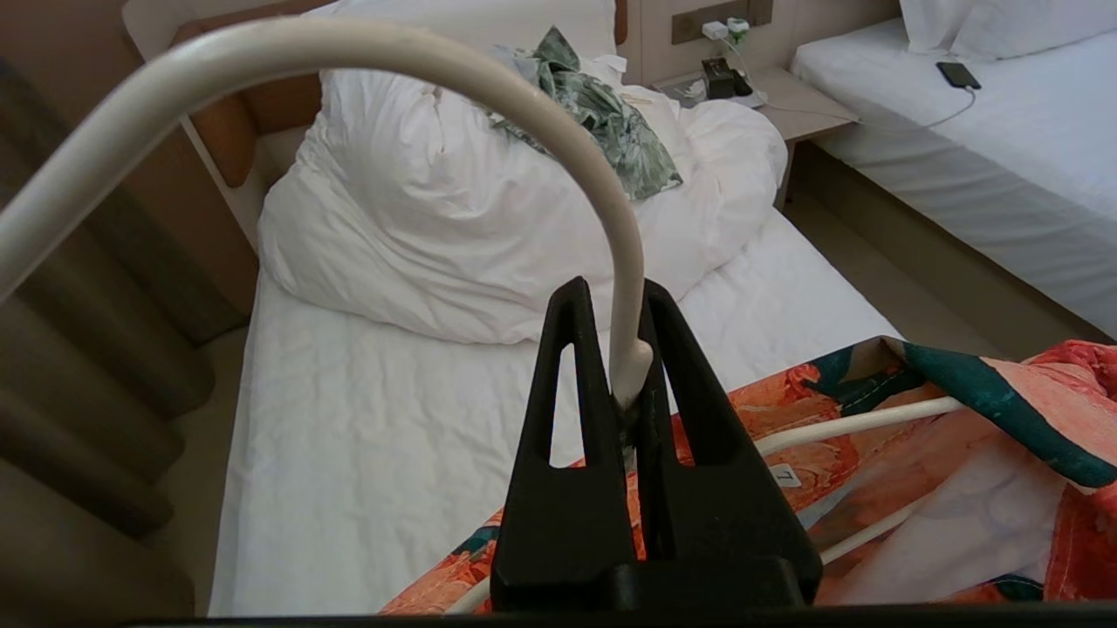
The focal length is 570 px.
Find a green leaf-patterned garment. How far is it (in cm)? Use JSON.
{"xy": [610, 121], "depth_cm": 98.2}
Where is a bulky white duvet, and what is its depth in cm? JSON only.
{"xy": [437, 219], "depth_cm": 96.4}
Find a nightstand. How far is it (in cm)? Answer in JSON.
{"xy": [785, 96], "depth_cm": 186.8}
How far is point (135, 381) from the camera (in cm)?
157.6
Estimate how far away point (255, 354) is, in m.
1.137
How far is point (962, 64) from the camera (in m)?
1.643
